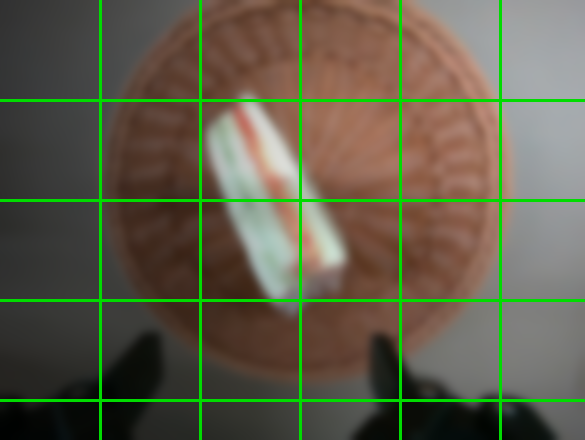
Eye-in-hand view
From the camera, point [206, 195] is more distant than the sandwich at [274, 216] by 0.089 metres.
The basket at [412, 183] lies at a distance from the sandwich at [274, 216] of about 0.142 metres.
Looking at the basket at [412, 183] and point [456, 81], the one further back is the basket at [412, 183].
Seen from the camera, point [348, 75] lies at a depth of 0.272 metres.
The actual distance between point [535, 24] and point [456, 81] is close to 0.108 metres.
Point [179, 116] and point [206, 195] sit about 0.065 metres from each other.
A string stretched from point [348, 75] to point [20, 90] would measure 0.265 metres.
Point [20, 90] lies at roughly 0.288 metres from the camera.
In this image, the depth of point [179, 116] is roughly 0.271 metres.
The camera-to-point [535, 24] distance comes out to 0.277 metres.
